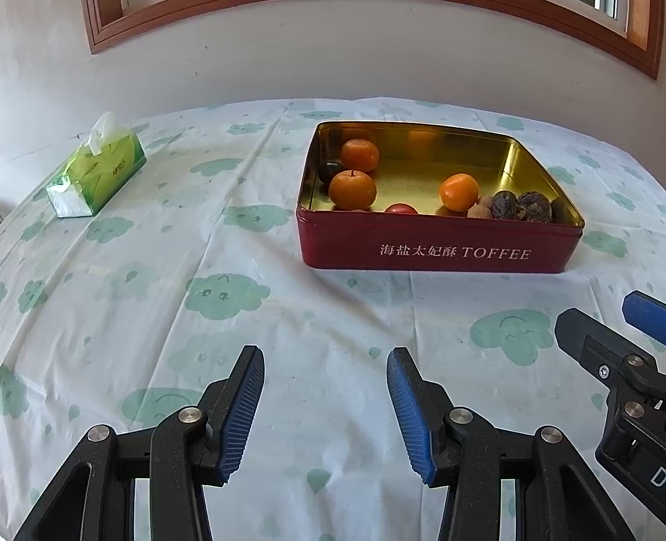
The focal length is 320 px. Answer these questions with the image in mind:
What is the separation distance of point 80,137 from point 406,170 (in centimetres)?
103.7

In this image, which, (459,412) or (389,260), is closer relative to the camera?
(459,412)

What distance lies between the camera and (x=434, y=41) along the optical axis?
522 millimetres

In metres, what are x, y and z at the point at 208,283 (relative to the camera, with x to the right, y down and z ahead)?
(-0.096, 0.010, 0.234)

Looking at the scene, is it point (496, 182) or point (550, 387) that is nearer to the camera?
point (550, 387)

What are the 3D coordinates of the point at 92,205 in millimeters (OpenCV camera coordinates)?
(-297, -81, 307)

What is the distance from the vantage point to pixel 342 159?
0.332m

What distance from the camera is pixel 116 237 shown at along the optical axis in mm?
280

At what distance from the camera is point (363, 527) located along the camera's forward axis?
0.119m

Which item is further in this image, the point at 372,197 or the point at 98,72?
the point at 98,72

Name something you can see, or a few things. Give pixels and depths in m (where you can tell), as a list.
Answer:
- red TOFFEE tin [435,251]: 0.223 m
- green tissue box [97,171]: 0.308 m
- dark plum [330,172]

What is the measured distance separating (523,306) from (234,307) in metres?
0.213

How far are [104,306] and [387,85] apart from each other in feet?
2.190

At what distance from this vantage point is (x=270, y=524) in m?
0.120

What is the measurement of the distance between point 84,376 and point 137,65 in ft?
2.659

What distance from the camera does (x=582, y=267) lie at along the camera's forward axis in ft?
0.767

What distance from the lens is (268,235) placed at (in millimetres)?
271

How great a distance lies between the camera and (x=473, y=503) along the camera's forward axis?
4.6 cm
